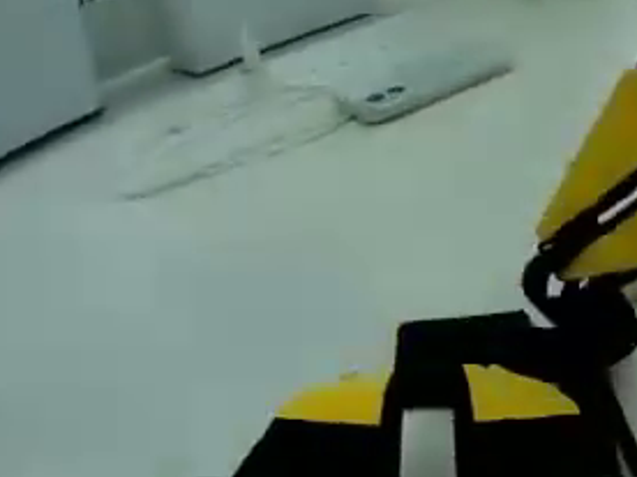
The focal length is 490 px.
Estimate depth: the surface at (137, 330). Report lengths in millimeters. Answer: approx. 211 millimeters
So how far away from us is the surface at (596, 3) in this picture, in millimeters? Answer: approx. 480 millimeters
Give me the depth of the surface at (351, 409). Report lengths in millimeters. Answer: approx. 91 millimeters
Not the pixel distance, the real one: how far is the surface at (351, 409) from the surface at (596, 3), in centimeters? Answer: approx. 60.5 centimeters
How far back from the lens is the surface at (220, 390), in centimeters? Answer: approx. 17.0 centimeters
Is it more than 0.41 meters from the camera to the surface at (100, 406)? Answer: no
